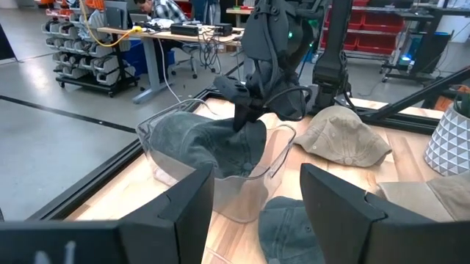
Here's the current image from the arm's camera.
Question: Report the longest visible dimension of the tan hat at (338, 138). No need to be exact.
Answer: 18 cm.

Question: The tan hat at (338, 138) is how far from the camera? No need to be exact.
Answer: 54 cm.

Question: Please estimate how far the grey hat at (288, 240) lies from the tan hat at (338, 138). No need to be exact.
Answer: 30 cm.

